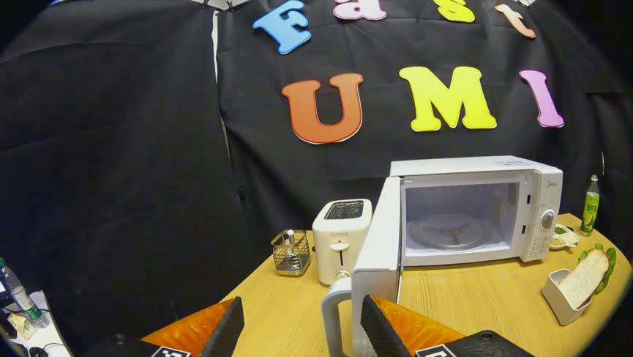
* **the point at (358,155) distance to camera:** 81.4 cm
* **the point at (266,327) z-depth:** 32.9 cm
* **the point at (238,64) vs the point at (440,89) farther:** The point at (238,64)
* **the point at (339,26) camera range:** 76.8 cm
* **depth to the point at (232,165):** 86.4 cm
